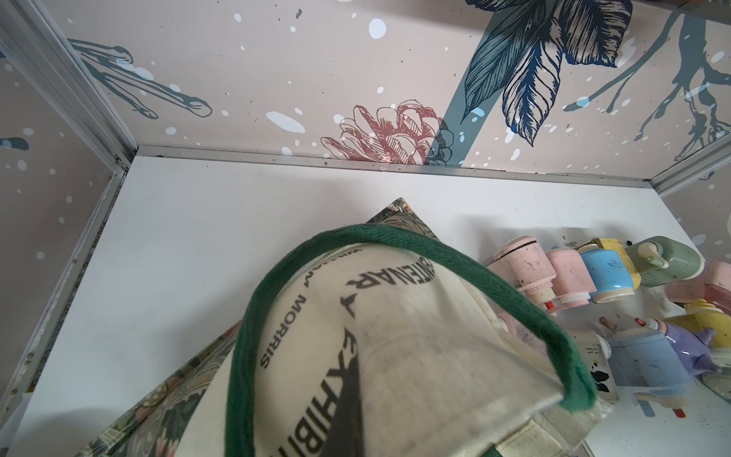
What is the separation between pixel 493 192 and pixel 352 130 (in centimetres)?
31.0

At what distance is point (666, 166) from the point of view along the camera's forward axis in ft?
2.102

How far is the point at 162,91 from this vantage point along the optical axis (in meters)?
0.381

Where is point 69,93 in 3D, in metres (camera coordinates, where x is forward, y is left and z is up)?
(0.347, 0.400, 0.165)

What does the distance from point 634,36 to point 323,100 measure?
0.482m

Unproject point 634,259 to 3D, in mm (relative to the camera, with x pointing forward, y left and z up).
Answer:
(453, -479, -61)

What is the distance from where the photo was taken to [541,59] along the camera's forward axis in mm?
401

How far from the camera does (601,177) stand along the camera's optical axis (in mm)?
643

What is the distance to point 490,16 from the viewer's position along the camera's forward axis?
0.346 metres

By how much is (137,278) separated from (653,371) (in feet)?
2.160

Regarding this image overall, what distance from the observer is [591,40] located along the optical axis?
1.258 feet

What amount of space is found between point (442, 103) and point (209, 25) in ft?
1.168

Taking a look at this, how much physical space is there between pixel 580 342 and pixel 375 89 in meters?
0.455

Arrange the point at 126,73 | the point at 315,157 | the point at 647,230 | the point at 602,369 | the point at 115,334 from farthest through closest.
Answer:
the point at 647,230
the point at 315,157
the point at 126,73
the point at 602,369
the point at 115,334

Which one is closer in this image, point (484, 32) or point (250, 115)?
point (484, 32)

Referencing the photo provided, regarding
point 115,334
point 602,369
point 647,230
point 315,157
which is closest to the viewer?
point 115,334

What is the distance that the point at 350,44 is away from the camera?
0.356 metres

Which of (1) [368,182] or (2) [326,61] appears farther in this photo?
(1) [368,182]

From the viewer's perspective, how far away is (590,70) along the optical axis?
422 millimetres

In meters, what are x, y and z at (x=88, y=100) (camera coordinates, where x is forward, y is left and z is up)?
(0.365, 0.394, 0.164)

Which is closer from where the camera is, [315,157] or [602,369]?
[602,369]

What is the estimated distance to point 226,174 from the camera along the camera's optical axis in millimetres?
427

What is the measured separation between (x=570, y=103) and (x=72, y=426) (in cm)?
81.0
